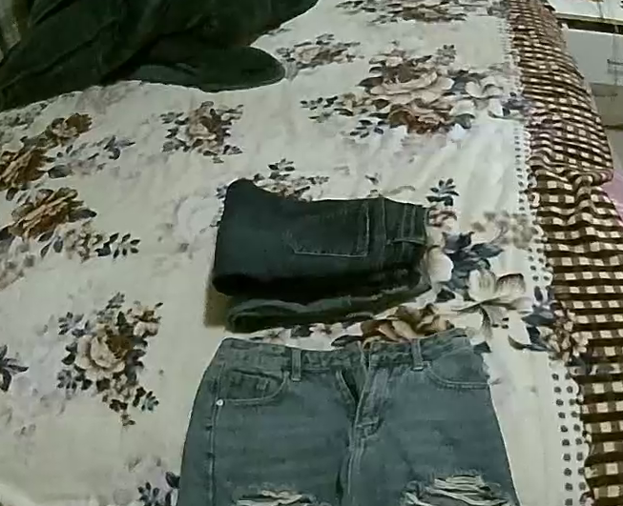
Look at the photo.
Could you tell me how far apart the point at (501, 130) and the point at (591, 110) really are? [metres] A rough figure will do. about 0.27 metres
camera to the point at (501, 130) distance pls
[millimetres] about 1190 millimetres
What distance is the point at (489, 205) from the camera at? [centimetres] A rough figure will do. about 103 centimetres
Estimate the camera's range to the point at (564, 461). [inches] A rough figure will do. about 27 inches
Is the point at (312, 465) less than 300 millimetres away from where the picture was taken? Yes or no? no
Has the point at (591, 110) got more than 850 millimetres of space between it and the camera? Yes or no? yes
